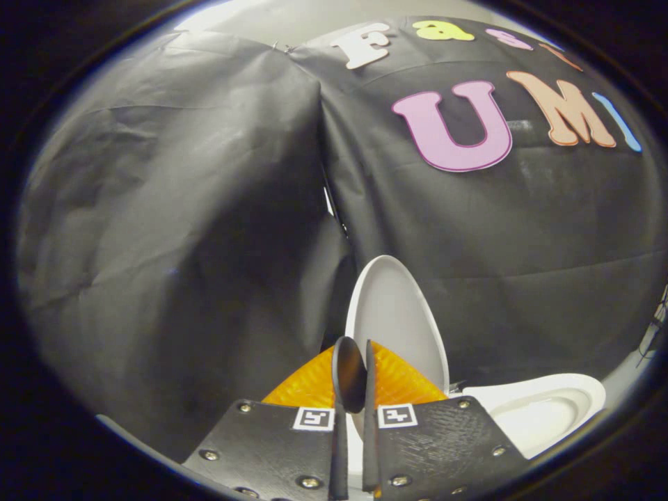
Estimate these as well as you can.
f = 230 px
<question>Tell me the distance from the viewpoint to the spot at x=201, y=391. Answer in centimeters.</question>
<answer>approximately 23.3 centimeters</answer>
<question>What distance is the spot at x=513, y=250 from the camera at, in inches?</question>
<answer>approximately 18.5 inches</answer>
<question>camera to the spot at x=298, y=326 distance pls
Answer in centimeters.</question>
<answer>approximately 41.0 centimeters</answer>
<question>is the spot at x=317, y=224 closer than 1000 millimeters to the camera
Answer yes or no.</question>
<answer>yes</answer>
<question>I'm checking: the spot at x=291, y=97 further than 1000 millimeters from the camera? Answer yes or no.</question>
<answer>no</answer>
